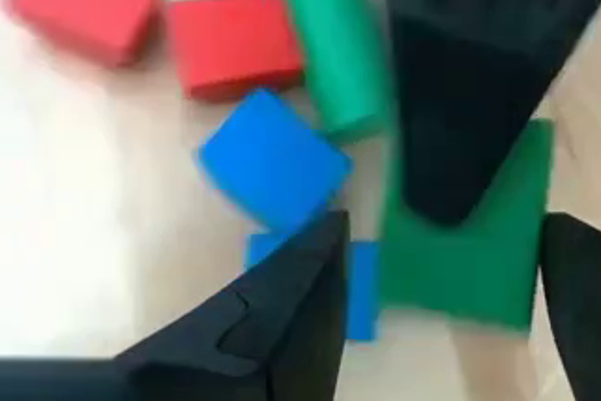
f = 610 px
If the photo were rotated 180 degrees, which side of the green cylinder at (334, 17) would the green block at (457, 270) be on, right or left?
left
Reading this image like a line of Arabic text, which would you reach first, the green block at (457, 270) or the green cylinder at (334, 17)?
the green block
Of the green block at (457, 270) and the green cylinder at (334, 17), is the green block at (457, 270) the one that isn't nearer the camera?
no
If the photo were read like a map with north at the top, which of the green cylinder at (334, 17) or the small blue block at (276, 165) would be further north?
the green cylinder
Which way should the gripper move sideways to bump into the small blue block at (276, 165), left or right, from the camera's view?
left
